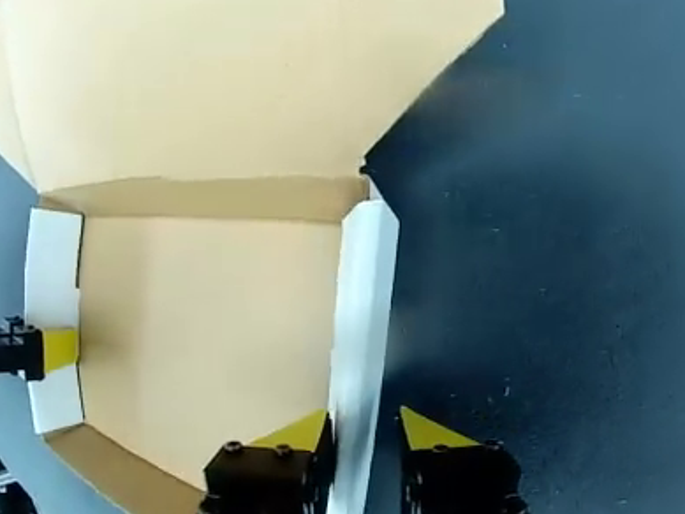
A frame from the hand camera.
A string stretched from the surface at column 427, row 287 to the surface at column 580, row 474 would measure 3.6 inches.
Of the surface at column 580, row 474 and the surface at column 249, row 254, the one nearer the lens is the surface at column 580, row 474.
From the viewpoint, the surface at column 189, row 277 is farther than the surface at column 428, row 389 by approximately 1.6 inches.
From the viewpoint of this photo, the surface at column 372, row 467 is 4.9 inches away.
